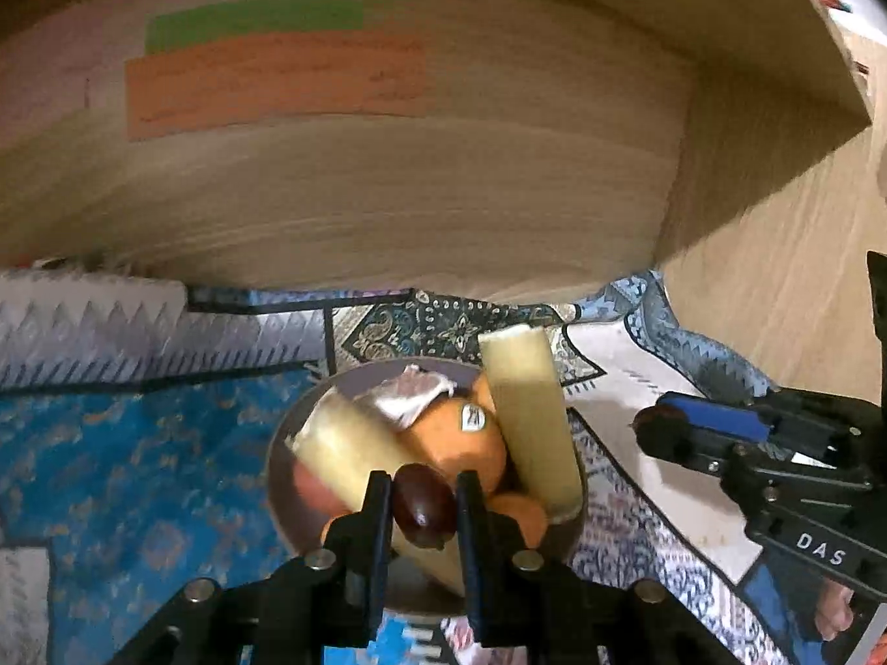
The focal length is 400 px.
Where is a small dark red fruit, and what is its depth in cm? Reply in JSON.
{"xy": [423, 501], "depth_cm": 10.6}
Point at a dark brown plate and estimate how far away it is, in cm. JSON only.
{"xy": [412, 592], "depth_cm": 17.8}
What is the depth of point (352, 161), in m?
0.253
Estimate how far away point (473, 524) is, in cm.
9.2
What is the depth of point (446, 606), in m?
0.169
